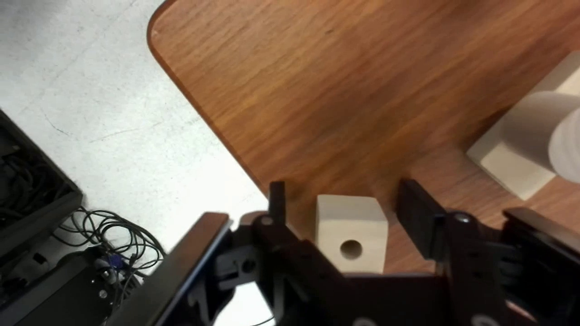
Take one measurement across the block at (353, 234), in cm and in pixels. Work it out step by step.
Real span: about 3.2 cm
Opposite edges: (315, 232), (387, 236)
Apparent span = sqrt((387 - 315)^2 + (236 - 232)^2) = 72 px
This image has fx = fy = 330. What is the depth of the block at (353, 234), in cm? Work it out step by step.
Distance = focal length * real span / apparent span = 330 * 3.2 / 72 = 14.7 cm
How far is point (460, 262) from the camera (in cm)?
9.3
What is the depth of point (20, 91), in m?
1.056
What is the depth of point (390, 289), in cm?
9.1
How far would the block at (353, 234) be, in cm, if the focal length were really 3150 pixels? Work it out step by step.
Distance = focal length * real span / apparent span = 3150 * 3.2 / 72 = 140.0 cm
